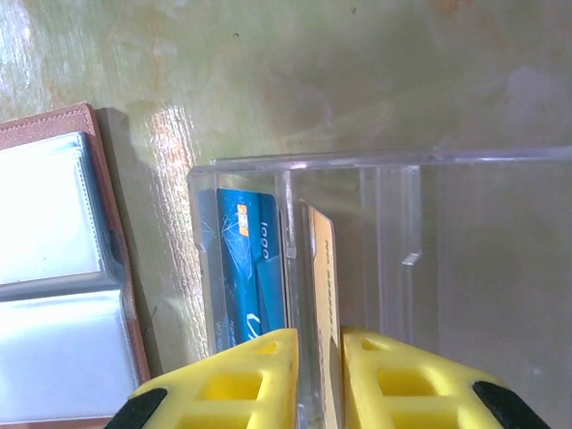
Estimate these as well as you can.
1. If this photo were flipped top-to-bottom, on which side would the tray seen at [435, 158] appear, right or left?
right
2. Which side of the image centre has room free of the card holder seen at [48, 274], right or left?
right
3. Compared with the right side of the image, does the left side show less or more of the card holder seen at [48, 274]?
more
